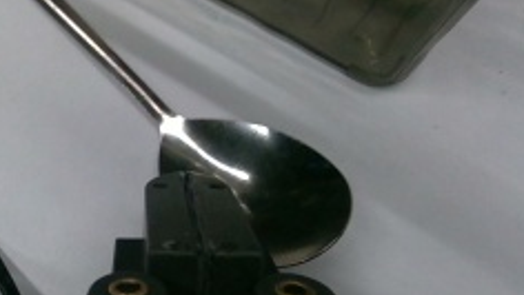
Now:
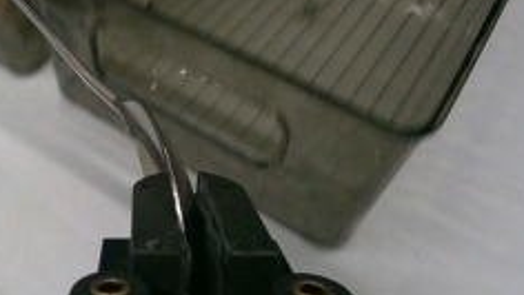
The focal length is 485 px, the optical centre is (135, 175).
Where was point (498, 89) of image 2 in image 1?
out of view
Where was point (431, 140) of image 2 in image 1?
out of view
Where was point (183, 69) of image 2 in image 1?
out of view
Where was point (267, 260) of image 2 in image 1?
on the gripper
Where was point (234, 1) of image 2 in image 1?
out of view
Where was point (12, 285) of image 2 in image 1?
out of view
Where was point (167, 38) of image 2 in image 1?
out of view
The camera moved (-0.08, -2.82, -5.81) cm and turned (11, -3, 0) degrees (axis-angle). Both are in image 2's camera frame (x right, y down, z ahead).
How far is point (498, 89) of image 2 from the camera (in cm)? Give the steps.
Same point in image 1: out of view, so can't triangulate
Estimated depth ~ 22.8 cm
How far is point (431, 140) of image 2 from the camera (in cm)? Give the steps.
Same point in image 1: out of view, so can't triangulate
Estimated depth ~ 21.5 cm
